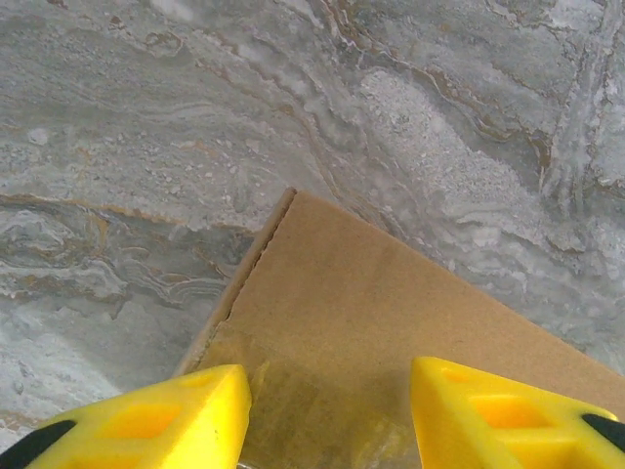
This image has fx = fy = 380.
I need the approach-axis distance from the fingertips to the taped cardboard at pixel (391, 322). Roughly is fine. 0.02 m.
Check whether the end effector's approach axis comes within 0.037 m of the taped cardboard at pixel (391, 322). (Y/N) Y.
